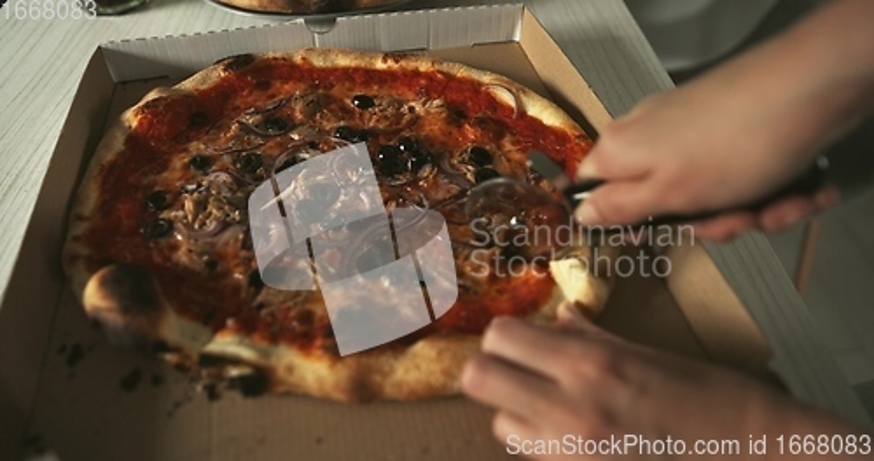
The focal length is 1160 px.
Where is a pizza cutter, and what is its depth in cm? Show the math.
Location: (560, 212)
Endpoints: (469, 208), (822, 184)
Span in the image = √((822 - 469)² + (208 - 184)²) = 354 px
Real span ≈ 19.6 cm
Distance = focal length × real span / span in the image = 1160 × 19.6 / 354 = 64.2 cm
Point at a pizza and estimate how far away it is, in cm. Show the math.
Location: (289, 123)
Endpoints: (69, 243), (572, 170)
Span in the image = √((572 - 69)² + (243 - 170)²) = 508 px
Real span ≈ 29.3 cm
Distance = focal length × real span / span in the image = 1160 × 29.3 / 508 = 66.9 cm
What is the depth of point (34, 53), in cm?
81.4
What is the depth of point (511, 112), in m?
0.728
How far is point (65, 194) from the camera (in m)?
0.653
